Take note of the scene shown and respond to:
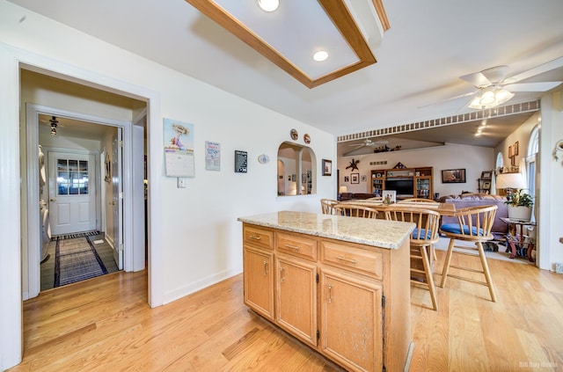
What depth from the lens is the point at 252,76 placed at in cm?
221

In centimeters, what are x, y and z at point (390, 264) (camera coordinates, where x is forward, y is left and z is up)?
(105, -54, -39)

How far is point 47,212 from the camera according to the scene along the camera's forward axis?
3.45m

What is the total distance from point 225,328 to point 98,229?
5.44 meters

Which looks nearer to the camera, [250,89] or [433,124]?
[250,89]

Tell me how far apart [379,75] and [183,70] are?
2.02 m

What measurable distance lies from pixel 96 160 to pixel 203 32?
546 cm

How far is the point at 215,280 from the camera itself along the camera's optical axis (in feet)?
8.13

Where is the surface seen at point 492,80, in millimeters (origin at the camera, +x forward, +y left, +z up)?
(2057, -2067, 1035)

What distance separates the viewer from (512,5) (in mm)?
1360

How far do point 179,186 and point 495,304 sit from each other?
3249 mm

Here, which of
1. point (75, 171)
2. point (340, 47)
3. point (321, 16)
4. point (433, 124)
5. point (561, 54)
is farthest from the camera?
point (75, 171)

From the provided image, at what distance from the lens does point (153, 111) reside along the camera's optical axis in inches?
78.3

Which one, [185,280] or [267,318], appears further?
[185,280]

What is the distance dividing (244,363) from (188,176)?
1691mm

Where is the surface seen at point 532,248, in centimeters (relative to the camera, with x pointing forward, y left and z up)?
(298, -357, -89)

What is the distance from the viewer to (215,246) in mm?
2498

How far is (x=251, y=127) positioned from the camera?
2.92 meters

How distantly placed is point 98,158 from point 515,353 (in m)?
7.46

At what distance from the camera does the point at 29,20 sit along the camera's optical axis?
141 centimetres

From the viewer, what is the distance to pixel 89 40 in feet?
5.40

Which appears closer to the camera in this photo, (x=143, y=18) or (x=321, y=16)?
(x=321, y=16)

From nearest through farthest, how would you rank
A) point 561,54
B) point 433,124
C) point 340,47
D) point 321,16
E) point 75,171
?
point 321,16 < point 340,47 < point 561,54 < point 433,124 < point 75,171
